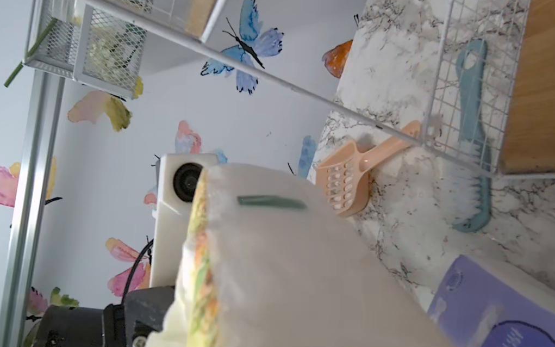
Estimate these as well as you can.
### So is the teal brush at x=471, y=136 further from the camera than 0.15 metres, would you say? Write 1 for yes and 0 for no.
1

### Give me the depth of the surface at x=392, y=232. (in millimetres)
~380 millimetres

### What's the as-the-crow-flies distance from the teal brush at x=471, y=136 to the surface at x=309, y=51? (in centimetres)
~36.5 centimetres

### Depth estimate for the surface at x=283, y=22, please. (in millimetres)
~611 millimetres

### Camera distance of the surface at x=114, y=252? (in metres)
~0.604 metres

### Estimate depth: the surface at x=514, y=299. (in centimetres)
~19.4 centimetres

